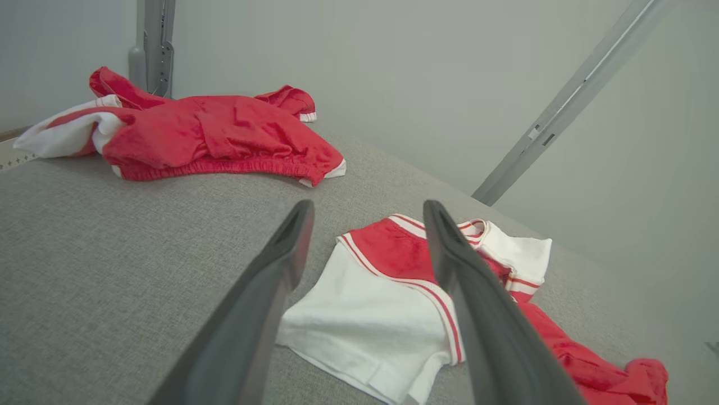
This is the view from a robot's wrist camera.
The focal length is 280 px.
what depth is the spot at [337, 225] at 280mm
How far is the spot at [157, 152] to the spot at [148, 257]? 80mm
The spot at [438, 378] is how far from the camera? 207mm
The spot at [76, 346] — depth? 141mm
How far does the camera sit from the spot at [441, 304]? 206mm
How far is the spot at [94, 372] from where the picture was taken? 138mm
